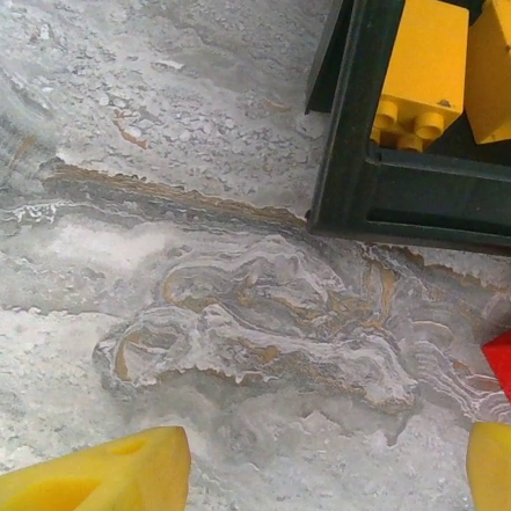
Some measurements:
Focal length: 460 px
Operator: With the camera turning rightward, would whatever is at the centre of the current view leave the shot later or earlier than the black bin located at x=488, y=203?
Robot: earlier
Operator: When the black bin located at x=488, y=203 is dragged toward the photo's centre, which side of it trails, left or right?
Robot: right
